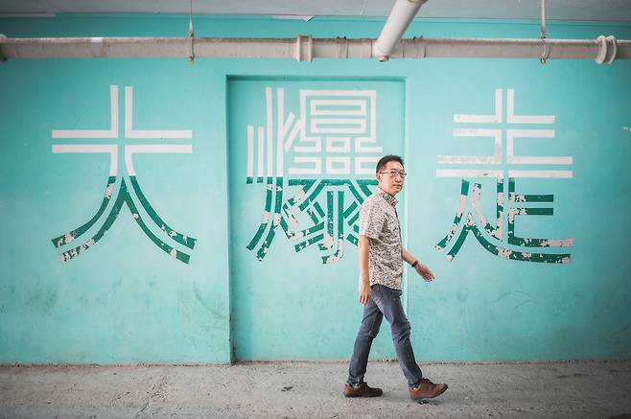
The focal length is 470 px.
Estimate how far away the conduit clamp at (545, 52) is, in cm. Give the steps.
Edge pixels: (545, 37), (544, 64)
Actual size ≈ 18.4 cm
Apparent size = √((545 - 544)² + (64 - 37)²) = 27 px
Depth = focal length · actual size / apparent size = 470 · 18.4 / 27 = 320.3 cm
